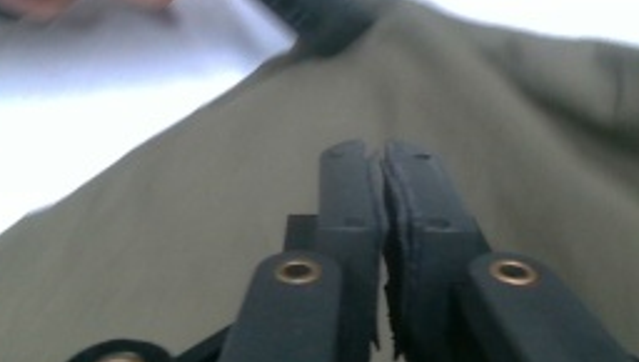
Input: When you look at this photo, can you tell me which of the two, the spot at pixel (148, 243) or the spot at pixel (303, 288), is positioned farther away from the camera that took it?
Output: The spot at pixel (148, 243).
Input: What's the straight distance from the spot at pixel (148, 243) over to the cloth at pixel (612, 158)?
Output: About 153mm.
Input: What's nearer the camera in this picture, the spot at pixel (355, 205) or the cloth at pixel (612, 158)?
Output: The spot at pixel (355, 205).
